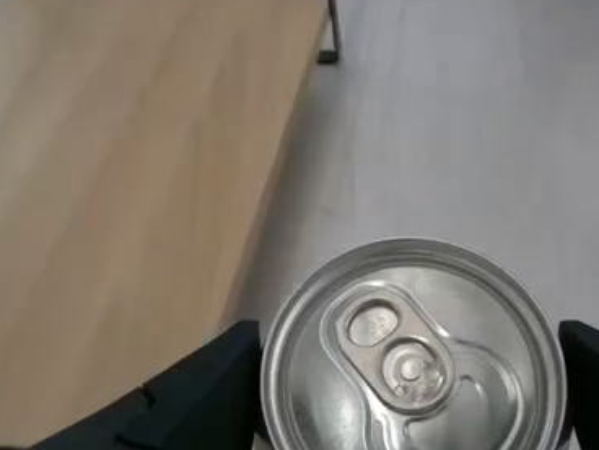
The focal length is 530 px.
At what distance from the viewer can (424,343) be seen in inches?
3.69

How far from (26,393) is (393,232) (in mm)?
172

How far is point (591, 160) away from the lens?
0.273 m

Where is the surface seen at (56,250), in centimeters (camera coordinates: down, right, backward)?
(1.1, -10.1, -23.4)

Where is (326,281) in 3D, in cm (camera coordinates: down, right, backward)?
(1.1, 0.5, -10.1)

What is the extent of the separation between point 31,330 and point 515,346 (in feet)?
0.616

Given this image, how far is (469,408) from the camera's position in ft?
0.287

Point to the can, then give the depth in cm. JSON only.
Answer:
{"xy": [410, 388], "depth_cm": 9.0}

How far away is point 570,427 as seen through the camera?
0.282 feet

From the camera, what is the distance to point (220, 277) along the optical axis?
21.3 cm

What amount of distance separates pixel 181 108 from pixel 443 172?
14.0cm

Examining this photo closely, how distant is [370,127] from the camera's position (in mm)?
312

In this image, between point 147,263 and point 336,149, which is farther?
point 336,149

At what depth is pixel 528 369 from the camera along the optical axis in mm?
89

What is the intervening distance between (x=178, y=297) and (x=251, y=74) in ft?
0.416

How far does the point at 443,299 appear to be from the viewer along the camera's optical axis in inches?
3.83

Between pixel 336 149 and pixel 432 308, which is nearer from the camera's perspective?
pixel 432 308

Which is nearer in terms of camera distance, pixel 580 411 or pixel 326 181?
pixel 580 411
